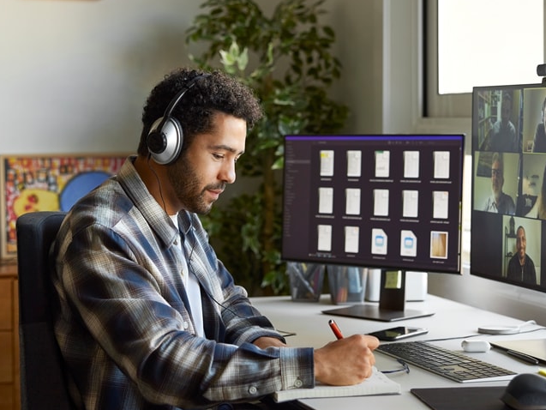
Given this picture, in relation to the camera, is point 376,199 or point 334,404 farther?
point 376,199

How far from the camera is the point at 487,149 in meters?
2.31

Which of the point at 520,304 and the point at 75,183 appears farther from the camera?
the point at 75,183

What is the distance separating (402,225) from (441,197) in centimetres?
12

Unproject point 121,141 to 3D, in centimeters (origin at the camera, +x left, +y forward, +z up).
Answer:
(62, 394, 26)

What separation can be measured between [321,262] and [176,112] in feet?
2.94

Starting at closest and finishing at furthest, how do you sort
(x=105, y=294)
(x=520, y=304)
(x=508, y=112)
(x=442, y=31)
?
(x=105, y=294), (x=508, y=112), (x=520, y=304), (x=442, y=31)

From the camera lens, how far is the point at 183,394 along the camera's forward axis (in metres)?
1.64

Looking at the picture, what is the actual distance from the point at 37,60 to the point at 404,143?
73.9 inches

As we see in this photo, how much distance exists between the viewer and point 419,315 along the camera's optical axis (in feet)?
8.37

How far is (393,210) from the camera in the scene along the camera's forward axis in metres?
2.53

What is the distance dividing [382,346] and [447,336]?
8.4 inches

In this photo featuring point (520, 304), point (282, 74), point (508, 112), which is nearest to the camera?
point (508, 112)

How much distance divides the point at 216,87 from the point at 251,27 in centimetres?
179

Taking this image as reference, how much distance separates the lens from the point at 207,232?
3.67 metres

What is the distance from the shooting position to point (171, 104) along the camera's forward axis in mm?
1873

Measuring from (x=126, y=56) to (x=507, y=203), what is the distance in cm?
210

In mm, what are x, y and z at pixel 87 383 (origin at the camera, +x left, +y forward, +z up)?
(335, 1738, -322)

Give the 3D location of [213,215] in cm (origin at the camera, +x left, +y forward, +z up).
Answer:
(23, 373, -4)

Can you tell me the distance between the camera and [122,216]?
181 cm

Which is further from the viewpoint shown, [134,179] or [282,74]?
[282,74]

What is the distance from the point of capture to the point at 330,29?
11.9 ft

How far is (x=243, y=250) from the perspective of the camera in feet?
11.9
